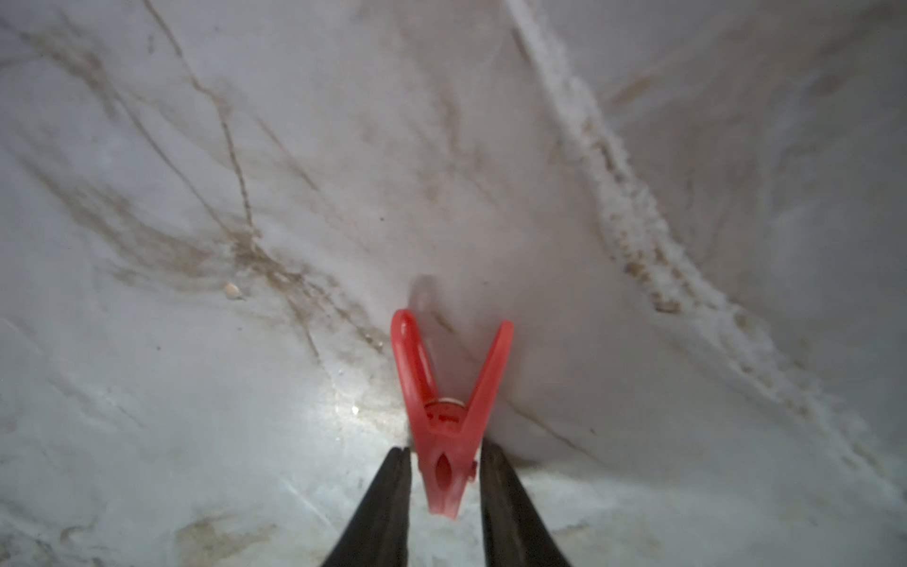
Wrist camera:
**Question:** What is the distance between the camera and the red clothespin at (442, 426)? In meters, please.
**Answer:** about 0.082 meters

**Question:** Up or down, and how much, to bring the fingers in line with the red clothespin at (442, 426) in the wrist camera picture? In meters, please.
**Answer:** 0.020 meters up

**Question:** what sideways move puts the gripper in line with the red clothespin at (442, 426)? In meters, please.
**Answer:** 0.002 meters to the left

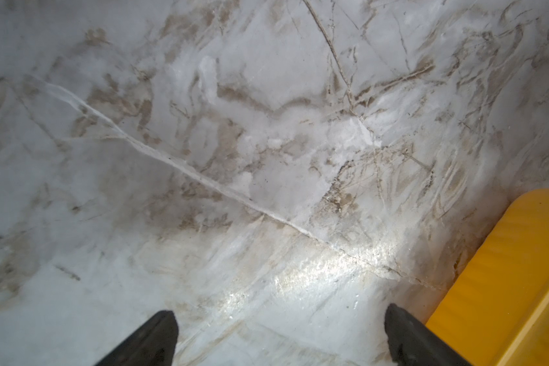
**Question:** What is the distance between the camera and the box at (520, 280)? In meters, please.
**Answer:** about 0.167 meters

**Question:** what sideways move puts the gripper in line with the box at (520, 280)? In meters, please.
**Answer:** 0.183 meters to the right

